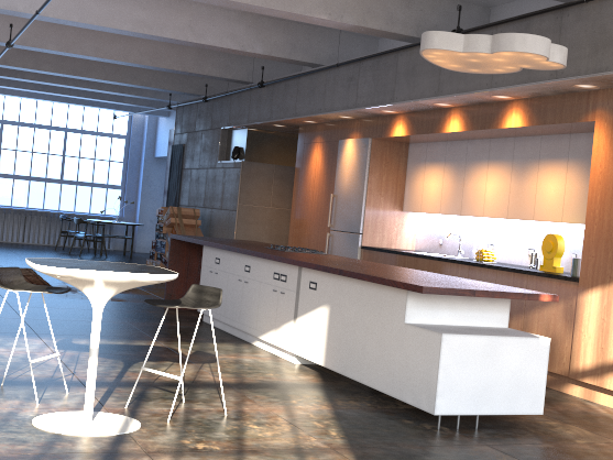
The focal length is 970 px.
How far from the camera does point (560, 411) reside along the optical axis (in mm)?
7650

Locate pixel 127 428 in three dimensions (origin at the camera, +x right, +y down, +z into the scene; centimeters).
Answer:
(-105, 117, 583)

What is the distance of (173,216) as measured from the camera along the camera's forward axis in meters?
16.6

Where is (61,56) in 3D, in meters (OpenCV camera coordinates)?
(-4.37, -3.10, 17.84)

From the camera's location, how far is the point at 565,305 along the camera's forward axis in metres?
8.61

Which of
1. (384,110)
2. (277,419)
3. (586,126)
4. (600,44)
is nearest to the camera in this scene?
(277,419)

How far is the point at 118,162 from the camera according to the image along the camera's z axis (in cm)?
2580

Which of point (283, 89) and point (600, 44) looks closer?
point (600, 44)

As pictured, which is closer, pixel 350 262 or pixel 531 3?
pixel 350 262

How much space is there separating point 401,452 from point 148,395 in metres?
2.01

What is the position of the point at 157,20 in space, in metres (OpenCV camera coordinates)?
(-1.89, -2.68, 12.68)

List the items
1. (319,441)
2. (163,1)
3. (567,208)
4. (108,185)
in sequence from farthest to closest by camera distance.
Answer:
1. (108,185)
2. (163,1)
3. (567,208)
4. (319,441)

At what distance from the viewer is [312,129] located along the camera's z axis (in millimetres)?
14432

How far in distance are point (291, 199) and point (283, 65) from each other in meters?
2.28

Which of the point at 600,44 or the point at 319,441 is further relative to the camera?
the point at 600,44

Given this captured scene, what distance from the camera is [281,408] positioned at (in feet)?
22.4

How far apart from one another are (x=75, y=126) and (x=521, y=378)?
20.4m

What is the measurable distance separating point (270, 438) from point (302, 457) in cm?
44

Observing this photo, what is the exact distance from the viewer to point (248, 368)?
27.8 feet

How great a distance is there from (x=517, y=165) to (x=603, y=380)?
3.10 metres

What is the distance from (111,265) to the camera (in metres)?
5.98

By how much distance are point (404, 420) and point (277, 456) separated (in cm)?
152

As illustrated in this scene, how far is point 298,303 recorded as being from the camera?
8834 mm
